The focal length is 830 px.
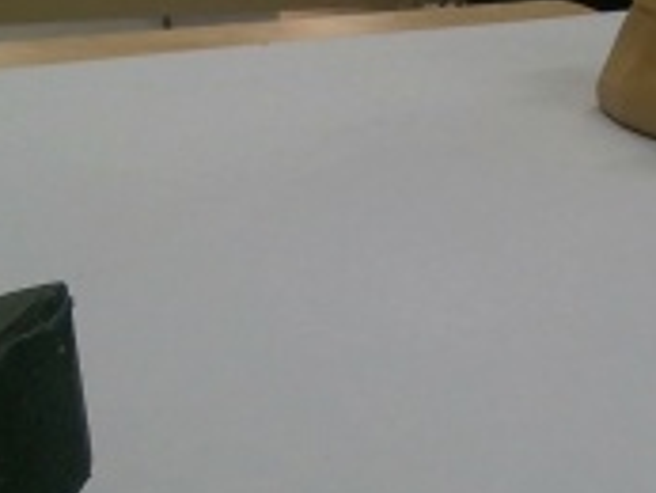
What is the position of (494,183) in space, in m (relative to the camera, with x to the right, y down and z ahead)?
(0.074, -0.027, 0.359)

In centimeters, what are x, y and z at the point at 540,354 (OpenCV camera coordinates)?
(6.7, 3.4, 25.2)

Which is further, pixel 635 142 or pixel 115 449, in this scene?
pixel 635 142

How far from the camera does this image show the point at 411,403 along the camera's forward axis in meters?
0.227

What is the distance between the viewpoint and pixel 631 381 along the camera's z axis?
0.804 ft

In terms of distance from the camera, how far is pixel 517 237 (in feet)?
1.049

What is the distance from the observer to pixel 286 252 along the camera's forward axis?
0.955 feet

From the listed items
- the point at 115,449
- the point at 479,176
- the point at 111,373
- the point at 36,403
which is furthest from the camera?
the point at 479,176

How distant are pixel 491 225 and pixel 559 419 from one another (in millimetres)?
115

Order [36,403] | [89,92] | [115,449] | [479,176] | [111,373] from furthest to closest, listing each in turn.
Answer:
[89,92] > [479,176] > [111,373] > [115,449] > [36,403]

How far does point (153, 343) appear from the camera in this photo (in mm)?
241

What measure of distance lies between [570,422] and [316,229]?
0.405ft

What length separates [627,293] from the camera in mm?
289

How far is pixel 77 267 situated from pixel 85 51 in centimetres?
26.7

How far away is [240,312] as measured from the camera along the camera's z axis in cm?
25.7

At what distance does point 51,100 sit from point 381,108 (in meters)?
0.155

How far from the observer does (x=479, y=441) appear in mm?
216

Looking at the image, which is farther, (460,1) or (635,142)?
(460,1)

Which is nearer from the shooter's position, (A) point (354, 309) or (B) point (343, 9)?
(A) point (354, 309)

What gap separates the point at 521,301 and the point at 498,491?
0.300ft

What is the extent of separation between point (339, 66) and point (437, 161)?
4.93 inches

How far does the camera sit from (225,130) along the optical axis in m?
0.380

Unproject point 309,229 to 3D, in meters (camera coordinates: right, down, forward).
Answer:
(-0.006, -0.006, 0.307)
